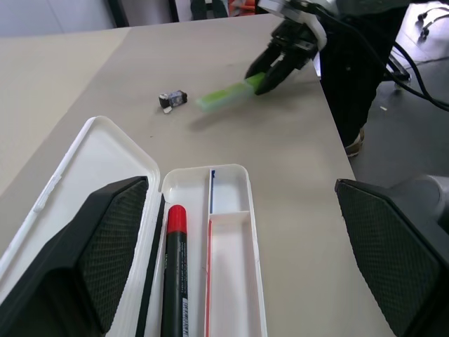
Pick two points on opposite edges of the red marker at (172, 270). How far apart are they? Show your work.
True span ≈ 1.7 cm
Endpoints: (164, 270), (186, 270)
Apparent span = 186 - 164 = 22 px
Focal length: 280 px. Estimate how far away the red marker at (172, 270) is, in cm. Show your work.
Distance = focal length · true span / apparent span = 280 · 1.7 / 22 = 21.6 cm
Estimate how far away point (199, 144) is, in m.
0.342
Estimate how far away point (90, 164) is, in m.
0.200
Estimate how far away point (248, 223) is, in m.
0.248
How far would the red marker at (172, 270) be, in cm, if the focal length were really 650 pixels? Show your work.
Distance = focal length · true span / apparent span = 650 · 1.7 / 22 = 50.2 cm
